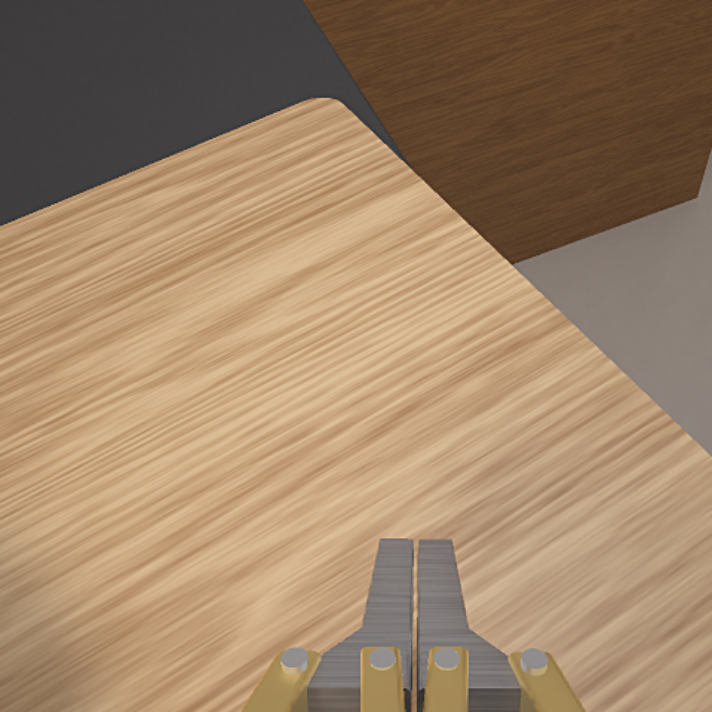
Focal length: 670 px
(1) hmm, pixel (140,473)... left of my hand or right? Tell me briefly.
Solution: Pixel (140,473)? left.
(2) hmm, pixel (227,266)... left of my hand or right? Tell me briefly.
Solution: Pixel (227,266)? left.
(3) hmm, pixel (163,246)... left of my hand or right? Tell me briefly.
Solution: Pixel (163,246)? left.
